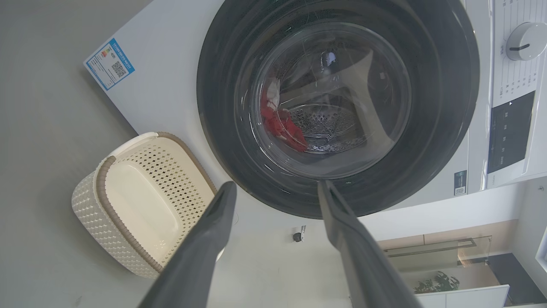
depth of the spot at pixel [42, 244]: 32.2 cm
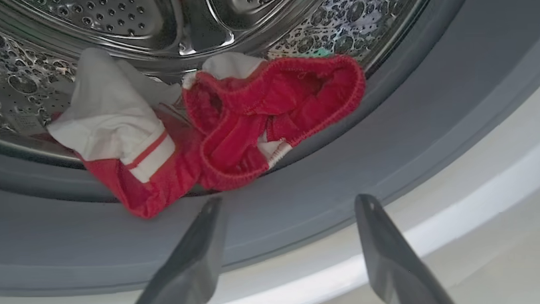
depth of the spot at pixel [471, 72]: 12.6 cm
